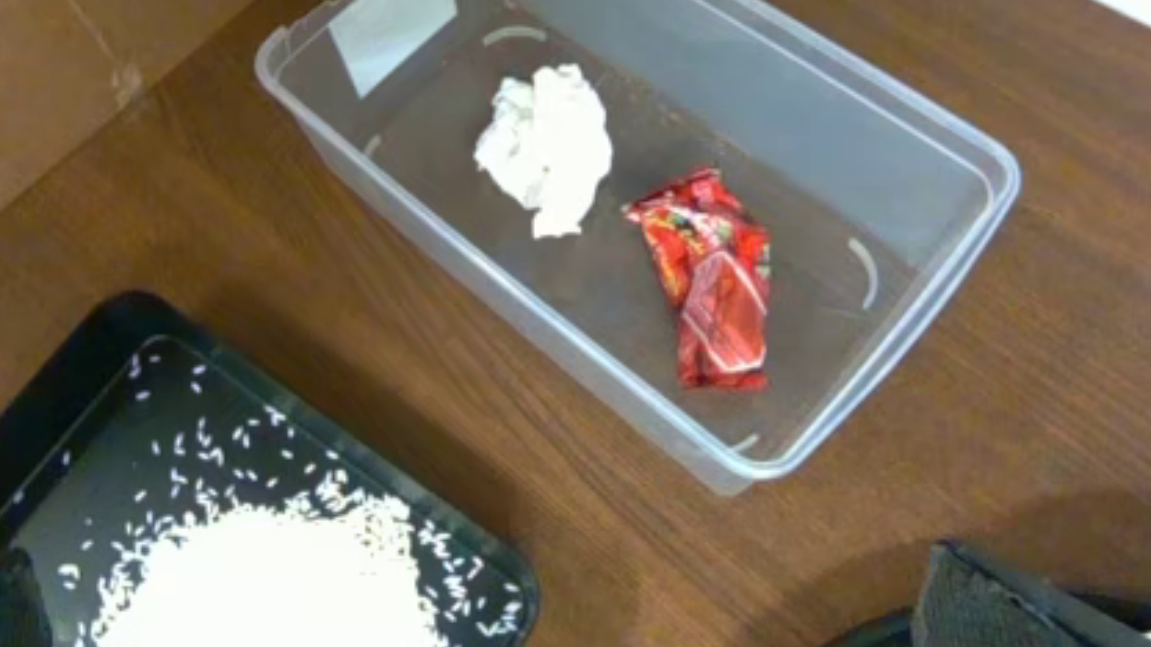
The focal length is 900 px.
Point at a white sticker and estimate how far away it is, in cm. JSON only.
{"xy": [405, 9], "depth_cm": 50.7}
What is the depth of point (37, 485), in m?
0.453
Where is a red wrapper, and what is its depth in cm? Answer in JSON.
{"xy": [704, 236], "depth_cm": 44.2}
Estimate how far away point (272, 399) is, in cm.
45.5
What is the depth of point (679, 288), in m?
0.449
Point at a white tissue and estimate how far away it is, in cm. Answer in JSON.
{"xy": [546, 139], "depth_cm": 48.4}
